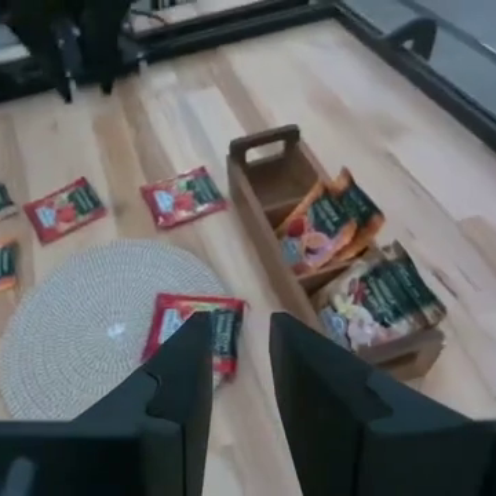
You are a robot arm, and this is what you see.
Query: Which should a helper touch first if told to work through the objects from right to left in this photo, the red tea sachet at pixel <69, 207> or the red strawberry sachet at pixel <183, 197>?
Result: the red strawberry sachet
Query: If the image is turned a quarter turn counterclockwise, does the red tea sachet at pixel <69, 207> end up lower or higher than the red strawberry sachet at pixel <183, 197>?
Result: lower
